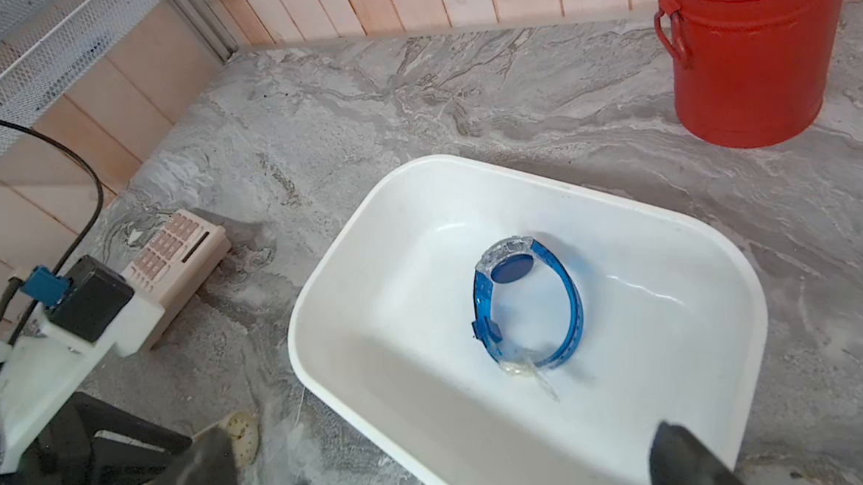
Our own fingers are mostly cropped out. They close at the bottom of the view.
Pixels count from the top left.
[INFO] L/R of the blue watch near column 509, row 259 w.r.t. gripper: right
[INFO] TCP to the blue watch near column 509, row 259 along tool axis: 203 mm
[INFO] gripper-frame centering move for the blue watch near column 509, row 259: right: 37 mm; down: 102 mm
